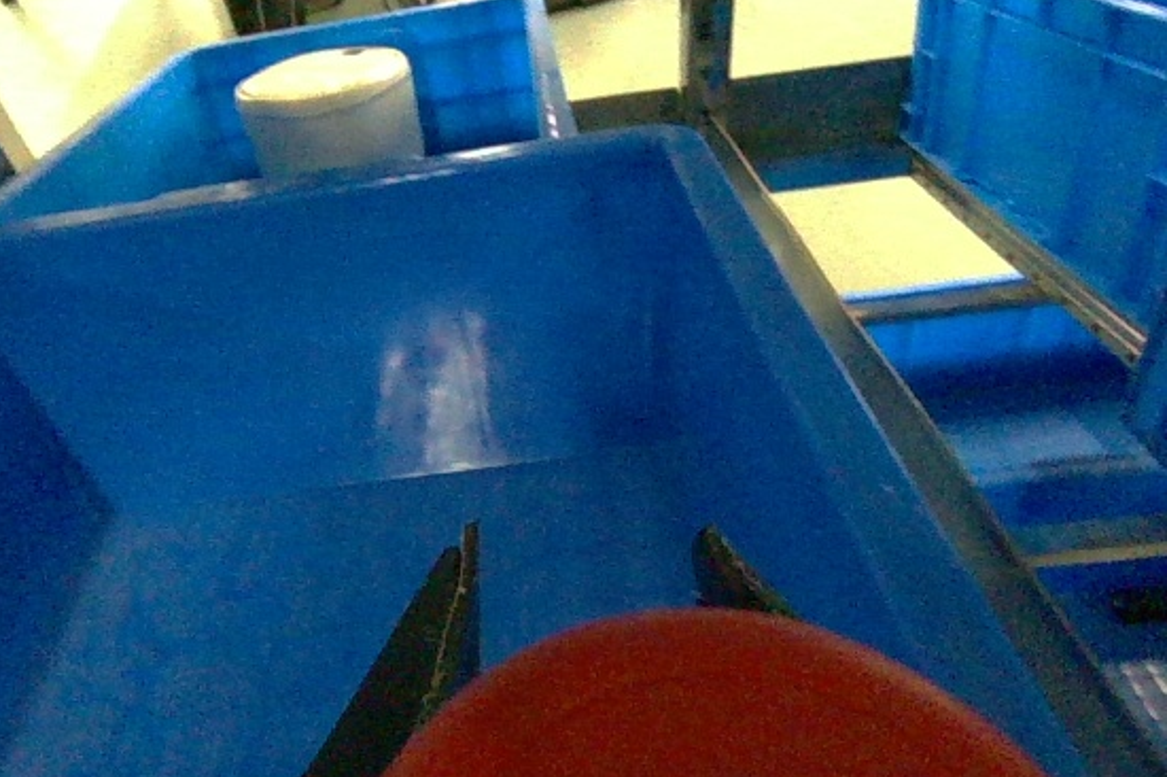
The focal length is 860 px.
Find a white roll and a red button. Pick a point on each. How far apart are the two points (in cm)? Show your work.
White roll: at (329, 105), depth ≈ 66.4 cm
Red button: at (733, 765), depth ≈ 6.6 cm
Offset across the image ≈ 29.6 cm
Depth offset = 66.4 - 6.6 = 59.8 cm
Distance = √(offset across the image² + depth offset²) = √(29.6² + 59.8²) = 66.7 cm
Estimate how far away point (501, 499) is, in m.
0.430
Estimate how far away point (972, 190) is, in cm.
68.1
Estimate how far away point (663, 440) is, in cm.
43.7
